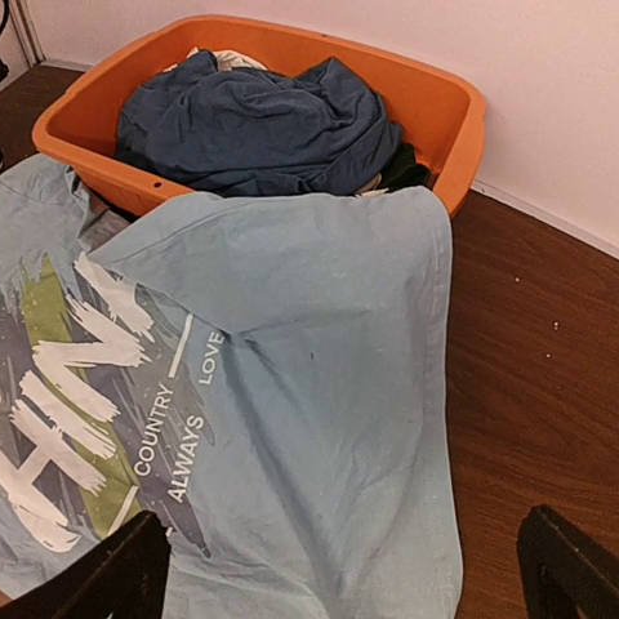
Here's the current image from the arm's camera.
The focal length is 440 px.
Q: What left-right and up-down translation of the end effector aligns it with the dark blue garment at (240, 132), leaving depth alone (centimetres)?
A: left by 9.0 and up by 8.4
